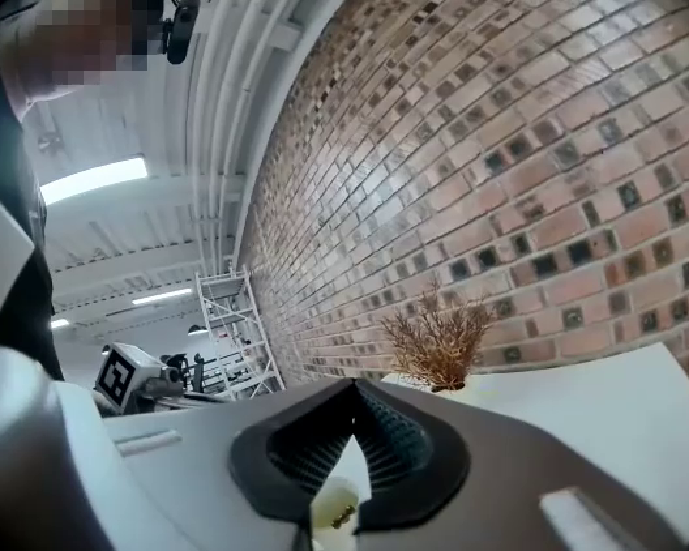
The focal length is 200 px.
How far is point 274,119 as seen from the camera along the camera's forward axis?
1147 millimetres

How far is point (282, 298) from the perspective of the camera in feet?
4.99

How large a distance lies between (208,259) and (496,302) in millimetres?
3866

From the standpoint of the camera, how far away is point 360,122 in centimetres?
59.9

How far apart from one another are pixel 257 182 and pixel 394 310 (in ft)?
5.34

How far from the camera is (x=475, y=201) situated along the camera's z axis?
38.6 centimetres

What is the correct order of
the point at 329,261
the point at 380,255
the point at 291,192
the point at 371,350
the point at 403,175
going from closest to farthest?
1. the point at 403,175
2. the point at 380,255
3. the point at 371,350
4. the point at 329,261
5. the point at 291,192

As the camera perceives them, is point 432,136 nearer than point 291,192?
Yes

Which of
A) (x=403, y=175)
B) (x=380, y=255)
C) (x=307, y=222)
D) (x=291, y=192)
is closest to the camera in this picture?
(x=403, y=175)

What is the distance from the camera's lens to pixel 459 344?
0.30 metres

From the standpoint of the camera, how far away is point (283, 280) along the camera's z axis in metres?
1.41

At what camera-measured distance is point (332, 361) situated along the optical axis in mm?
1062

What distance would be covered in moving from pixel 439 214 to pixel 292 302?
1.13 metres

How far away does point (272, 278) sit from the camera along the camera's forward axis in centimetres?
165.1

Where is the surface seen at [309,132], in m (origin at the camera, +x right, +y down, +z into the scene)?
(-0.174, -0.697, 0.848)

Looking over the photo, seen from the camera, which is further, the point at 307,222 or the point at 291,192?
the point at 291,192

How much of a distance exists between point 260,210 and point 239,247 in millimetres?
1373

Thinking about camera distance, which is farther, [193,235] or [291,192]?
[193,235]

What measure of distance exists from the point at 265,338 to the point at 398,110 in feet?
7.99

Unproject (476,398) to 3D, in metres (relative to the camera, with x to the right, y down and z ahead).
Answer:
(0.294, 0.275, 0.340)

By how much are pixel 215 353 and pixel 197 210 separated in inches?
61.59

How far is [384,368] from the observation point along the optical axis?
0.73 meters

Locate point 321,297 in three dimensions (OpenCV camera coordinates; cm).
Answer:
(-11.9, 11.1, 101.6)
